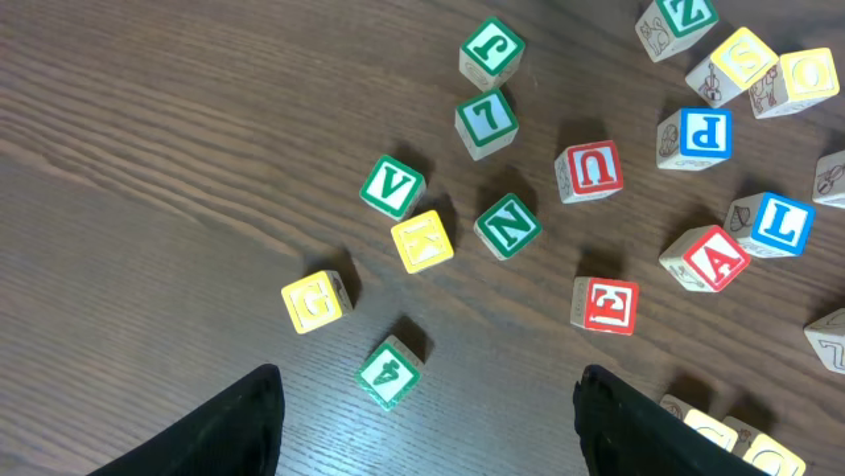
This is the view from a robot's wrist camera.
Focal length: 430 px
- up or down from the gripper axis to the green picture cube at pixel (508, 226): Down.
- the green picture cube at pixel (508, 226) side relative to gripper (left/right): Right.
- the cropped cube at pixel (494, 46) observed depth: 26.6cm.
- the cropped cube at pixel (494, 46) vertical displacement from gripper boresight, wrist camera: Up: 6.2cm.
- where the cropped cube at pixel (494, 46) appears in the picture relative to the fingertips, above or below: Above.
